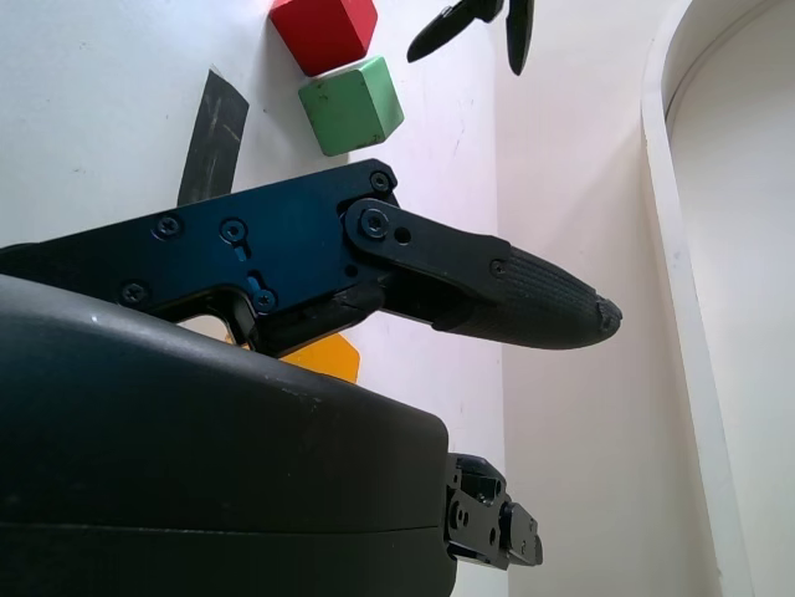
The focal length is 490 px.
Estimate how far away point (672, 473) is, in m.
0.544
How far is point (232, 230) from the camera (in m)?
0.080
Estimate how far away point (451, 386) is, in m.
0.501
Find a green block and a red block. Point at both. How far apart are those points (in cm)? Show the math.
Green block: pixel (352, 105), depth ~ 30.6 cm
Red block: pixel (327, 34), depth ~ 29.2 cm
Offset in the image plane ~ 4.0 cm
Depth offset = 30.6 - 29.2 = 1.4 cm
Distance = sqrt(offset in the image plane**2 + depth offset**2) = sqrt(4.0**2 + 1.4**2) = 4.2 cm
